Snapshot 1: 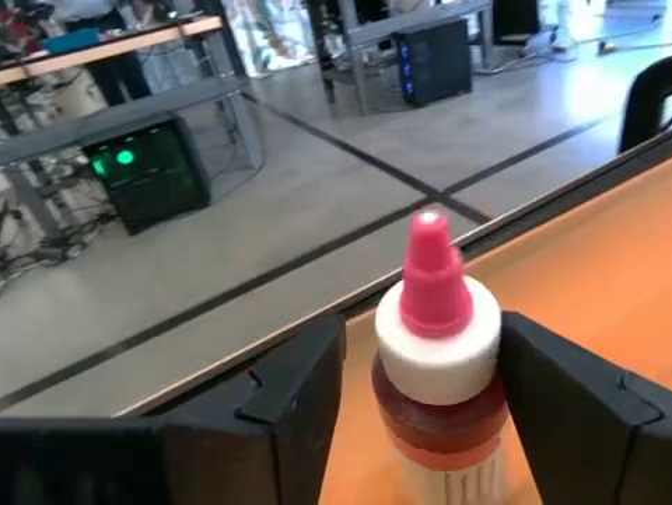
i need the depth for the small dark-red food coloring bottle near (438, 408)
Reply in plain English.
Seen from the camera, the small dark-red food coloring bottle near (438, 408) lies at a depth of 0.10 meters.
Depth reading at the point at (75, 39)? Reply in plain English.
The point at (75, 39) sits 2.27 meters from the camera.
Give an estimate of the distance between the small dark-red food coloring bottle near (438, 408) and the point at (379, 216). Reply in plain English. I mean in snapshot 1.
A straight line from the small dark-red food coloring bottle near (438, 408) to the point at (379, 216) would be 1.90 meters long.
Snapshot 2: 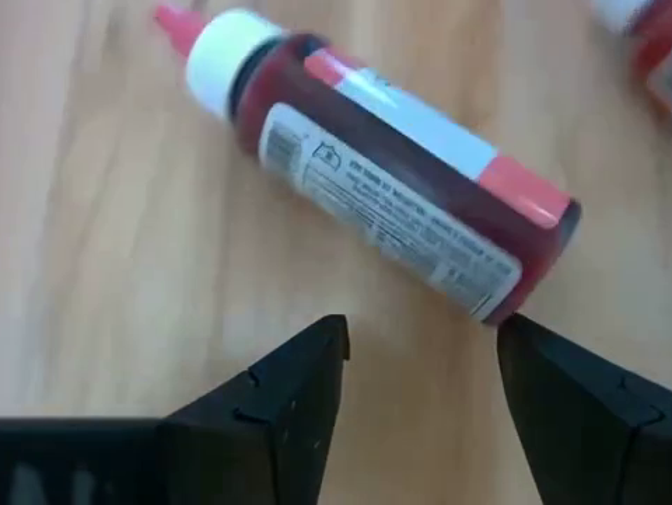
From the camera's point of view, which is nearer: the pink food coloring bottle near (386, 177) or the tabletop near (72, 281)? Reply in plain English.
Depth-wise, of the pink food coloring bottle near (386, 177) and the tabletop near (72, 281), the nearer is the pink food coloring bottle.
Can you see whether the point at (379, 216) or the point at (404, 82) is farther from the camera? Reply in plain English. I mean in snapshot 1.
Given the point at (379, 216) and the point at (404, 82), the farther one from the lens is the point at (404, 82).
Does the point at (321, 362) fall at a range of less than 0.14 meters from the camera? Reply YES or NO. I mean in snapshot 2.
YES
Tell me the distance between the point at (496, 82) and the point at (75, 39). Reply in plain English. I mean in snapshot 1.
The 3D distance between the point at (496, 82) and the point at (75, 39) comes to 2.53 meters.
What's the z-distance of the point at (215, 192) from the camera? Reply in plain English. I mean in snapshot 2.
In camera coordinates, the point at (215, 192) has a depth of 0.13 meters.
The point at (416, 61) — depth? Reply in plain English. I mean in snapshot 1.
Along the camera's viewing axis, the point at (416, 61) is 2.88 meters out.
